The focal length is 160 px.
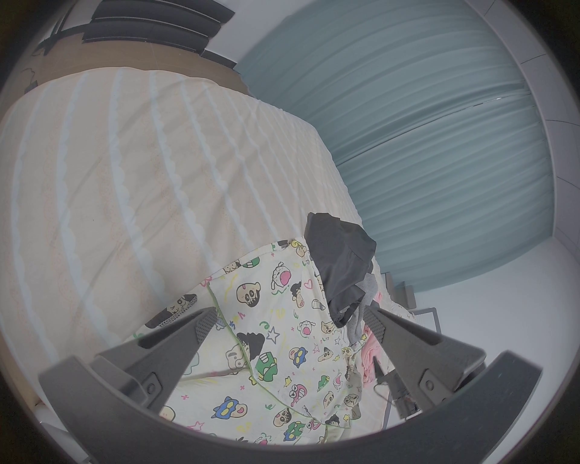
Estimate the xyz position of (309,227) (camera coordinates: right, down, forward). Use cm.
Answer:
(5.4, -1.2, 42.3)

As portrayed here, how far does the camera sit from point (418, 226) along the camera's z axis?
3.968ft

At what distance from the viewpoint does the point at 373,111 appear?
993mm

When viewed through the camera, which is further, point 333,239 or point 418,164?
point 418,164

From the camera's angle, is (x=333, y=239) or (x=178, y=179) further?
(x=333, y=239)

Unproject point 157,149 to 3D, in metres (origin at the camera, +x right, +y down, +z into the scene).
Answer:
(-0.195, -0.122, 0.172)

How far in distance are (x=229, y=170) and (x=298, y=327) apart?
1.090 ft

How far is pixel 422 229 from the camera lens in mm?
1206

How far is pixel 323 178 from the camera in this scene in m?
0.697

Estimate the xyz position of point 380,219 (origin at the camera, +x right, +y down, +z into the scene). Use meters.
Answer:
(0.868, -0.116, 1.364)

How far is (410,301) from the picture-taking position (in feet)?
4.382

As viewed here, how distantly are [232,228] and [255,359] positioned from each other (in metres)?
0.202

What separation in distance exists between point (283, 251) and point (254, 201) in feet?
0.386

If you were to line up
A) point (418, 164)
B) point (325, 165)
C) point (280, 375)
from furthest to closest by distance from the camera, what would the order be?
1. point (418, 164)
2. point (325, 165)
3. point (280, 375)

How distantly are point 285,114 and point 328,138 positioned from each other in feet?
2.449

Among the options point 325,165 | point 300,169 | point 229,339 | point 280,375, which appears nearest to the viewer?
point 229,339

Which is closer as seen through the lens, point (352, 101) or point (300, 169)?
point (300, 169)

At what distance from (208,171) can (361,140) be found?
53.34 inches

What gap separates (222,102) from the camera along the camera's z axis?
319 millimetres

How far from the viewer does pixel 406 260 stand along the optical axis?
4.607 feet

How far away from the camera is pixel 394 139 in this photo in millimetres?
1016

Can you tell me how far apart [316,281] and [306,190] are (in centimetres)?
31.2

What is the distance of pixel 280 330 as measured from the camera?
0.243 metres
